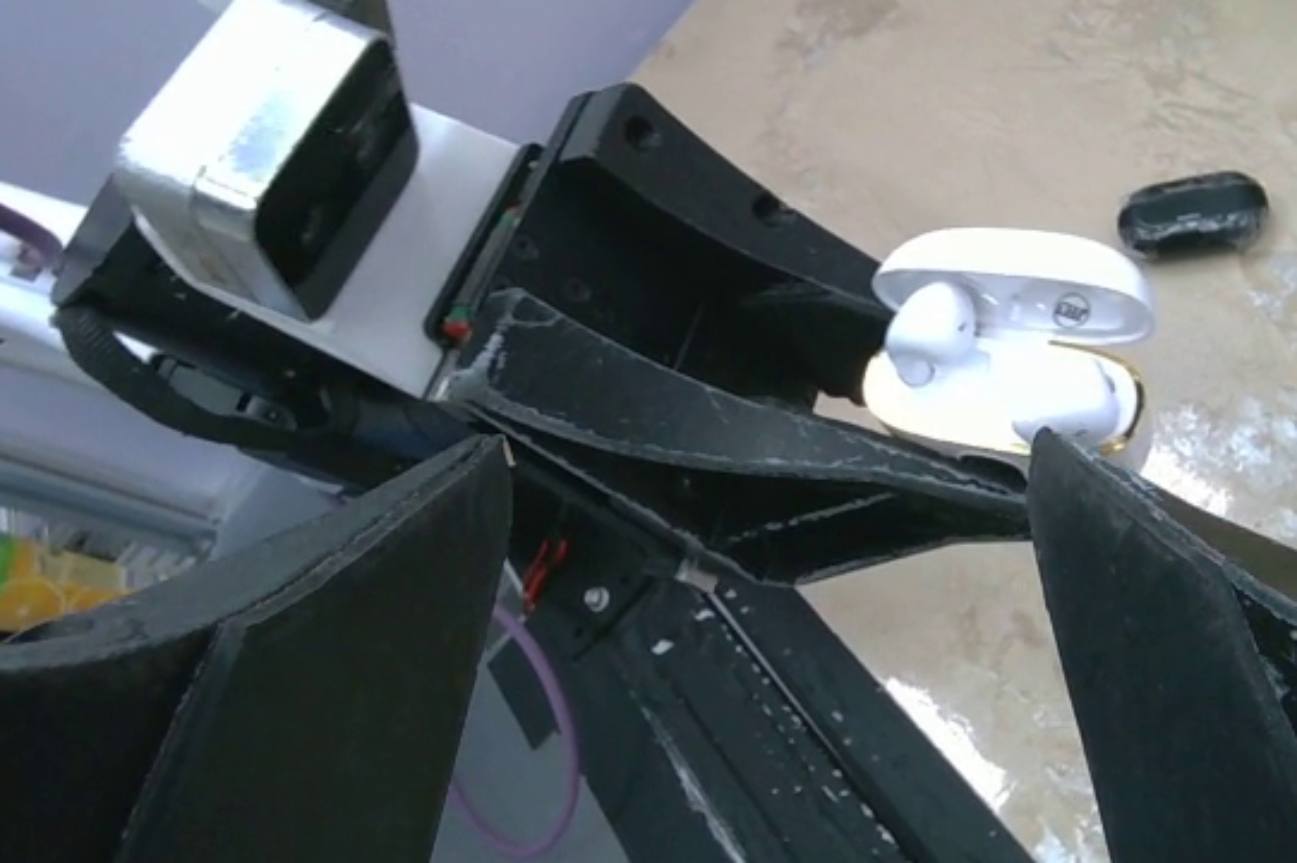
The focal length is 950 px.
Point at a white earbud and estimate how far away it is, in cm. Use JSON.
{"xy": [1068, 396], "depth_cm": 16.6}
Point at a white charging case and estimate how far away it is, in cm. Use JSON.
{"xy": [1051, 291], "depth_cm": 16.7}
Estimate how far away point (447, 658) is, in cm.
12.0
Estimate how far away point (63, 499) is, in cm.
68.6
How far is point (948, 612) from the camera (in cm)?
44.3
